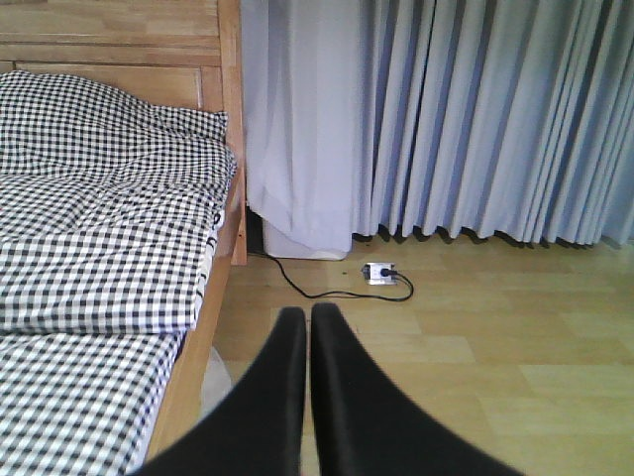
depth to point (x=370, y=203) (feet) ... 6.5
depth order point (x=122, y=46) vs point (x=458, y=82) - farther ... point (x=458, y=82)
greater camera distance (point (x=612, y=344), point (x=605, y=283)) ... point (x=605, y=283)
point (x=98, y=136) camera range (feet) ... 4.6
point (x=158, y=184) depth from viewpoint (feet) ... 3.8
